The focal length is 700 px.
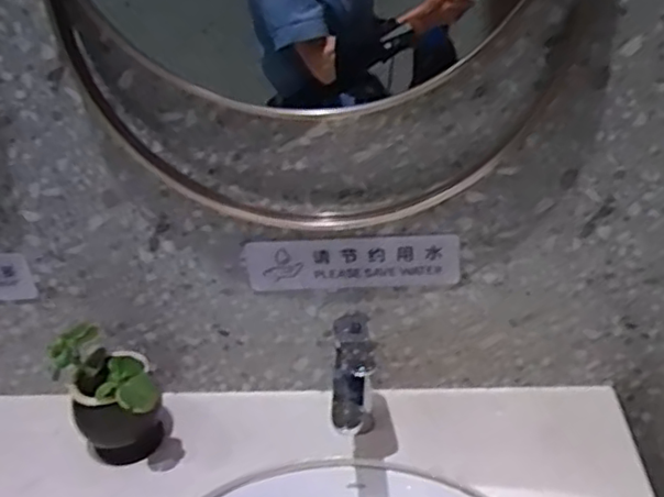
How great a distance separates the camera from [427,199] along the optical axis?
0.876 meters

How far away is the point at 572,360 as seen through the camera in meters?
1.013

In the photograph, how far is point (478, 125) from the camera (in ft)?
2.804

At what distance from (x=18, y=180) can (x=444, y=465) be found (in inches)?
27.09

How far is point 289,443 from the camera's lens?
39.03 inches

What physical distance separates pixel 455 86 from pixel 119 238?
48.6cm

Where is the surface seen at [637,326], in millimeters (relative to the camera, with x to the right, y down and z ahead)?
(422, 107, 975)

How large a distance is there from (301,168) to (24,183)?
367mm

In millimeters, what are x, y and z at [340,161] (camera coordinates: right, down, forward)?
(10, -110, 888)

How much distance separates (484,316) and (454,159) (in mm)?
242

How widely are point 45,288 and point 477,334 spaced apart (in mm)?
624

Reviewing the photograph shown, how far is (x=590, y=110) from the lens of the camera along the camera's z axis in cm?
83.1

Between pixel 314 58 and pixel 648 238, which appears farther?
pixel 314 58

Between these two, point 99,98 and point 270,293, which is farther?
point 270,293

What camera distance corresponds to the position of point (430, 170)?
893 millimetres

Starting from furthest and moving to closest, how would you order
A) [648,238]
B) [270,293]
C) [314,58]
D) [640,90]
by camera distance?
[314,58] > [270,293] > [648,238] > [640,90]

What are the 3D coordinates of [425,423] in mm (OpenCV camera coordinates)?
(137, 255, 1024)

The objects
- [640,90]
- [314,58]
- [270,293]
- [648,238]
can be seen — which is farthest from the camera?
[314,58]

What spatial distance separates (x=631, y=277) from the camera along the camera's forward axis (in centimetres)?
93.5

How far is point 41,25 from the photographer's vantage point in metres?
0.822

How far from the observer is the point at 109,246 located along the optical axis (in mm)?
966

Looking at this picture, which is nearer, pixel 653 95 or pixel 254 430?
pixel 653 95

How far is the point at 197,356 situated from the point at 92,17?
508 mm
